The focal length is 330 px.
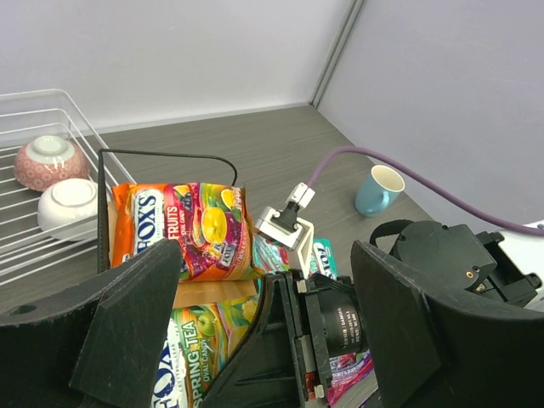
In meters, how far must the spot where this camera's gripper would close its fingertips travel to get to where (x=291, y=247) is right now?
0.134

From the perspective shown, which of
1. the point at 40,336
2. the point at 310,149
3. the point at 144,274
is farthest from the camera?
the point at 310,149

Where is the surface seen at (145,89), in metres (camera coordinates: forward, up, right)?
(0.734, 0.257, -0.281)

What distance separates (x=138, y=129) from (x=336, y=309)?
0.652 m

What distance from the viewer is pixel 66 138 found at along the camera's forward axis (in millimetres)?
672

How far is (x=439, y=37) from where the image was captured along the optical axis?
77.1 centimetres

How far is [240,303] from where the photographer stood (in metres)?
0.334

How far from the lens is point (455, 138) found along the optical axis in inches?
31.53

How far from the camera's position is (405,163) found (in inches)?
36.06

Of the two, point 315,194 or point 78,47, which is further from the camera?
point 315,194

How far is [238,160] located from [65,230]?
39.9 centimetres

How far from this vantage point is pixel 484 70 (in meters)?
0.720

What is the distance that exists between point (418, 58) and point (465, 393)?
91.4 centimetres

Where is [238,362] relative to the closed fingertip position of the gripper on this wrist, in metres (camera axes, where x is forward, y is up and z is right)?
(0.105, -0.102, -0.023)

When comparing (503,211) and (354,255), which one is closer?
(354,255)

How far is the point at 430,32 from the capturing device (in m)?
0.785

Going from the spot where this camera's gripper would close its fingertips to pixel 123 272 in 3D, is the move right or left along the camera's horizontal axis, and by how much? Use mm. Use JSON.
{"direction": "left", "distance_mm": 42}

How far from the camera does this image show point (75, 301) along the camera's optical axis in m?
0.078

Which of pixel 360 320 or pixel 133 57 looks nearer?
pixel 360 320

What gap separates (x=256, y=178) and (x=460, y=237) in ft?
1.819

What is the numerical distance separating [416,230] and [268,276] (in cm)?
12.0

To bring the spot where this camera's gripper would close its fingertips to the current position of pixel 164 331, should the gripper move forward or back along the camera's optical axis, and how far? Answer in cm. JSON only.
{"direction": "back", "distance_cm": 2.4}

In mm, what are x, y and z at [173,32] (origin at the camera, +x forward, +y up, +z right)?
(678, 354, -203)

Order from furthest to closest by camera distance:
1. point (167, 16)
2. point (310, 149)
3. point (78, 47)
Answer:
point (310, 149), point (167, 16), point (78, 47)

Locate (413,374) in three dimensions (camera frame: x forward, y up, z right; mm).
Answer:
(85, -44, 36)

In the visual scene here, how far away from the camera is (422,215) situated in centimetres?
86.4
